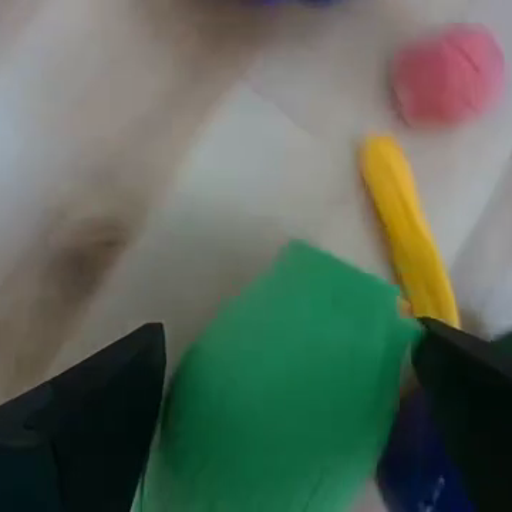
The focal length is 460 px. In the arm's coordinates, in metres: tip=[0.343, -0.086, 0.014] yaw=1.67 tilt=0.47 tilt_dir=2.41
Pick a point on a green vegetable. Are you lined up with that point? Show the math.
Green vegetable: at (276, 384)
Where the gripper would land: (287, 341)
Error right in the image ≈ -0.010 m
Error up in the image ≈ -0.005 m
Image right, in the arm's axes = (cos(yaw), sin(yaw)) = (cos(1.67), sin(1.67)) = (-0.099, 0.995)
Image up, in the arm's axes = (-sin(yaw), cos(yaw)) = (-0.995, -0.099)
Move = error right * image right + error up * image up = -0.010 * (-0.099, 0.995) + (-0.005) * (-0.995, -0.099) = (0.006, -0.009) m
Target = tip + move = (0.343, -0.086) + (0.006, -0.009) = (0.349, -0.095) m
Length of the move = sqrt(0.006^2 + (-0.009)^2) = 0.011 m
Lined up (within 0.02 m)? 0.011 < 0.02, so yes
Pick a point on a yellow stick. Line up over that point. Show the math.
Yellow stick: at (407, 228)
Where the gripper would land: (287, 341)
Error right in the image ≈ 0.043 m
Error up in the image ≈ 0.028 m
Image right, in the arm's axes = (cos(yaw), sin(yaw)) = (cos(1.67), sin(1.67)) = (-0.099, 0.995)
Image up, in the arm's axes = (-sin(yaw), cos(yaw)) = (-0.995, -0.099)
Move = error right * image right + error up * image up = 0.043 * (-0.099, 0.995) + 0.028 * (-0.995, -0.099) = (-0.032, 0.040) m
Target = tip + move = (0.343, -0.086) + (-0.032, 0.040) = (0.311, -0.046) m
Length of the move = sqrt((-0.032)^2 + 0.040^2) = 0.051 m
Lined up already (within 0.02 m)? 0.051 >= 0.02, so no
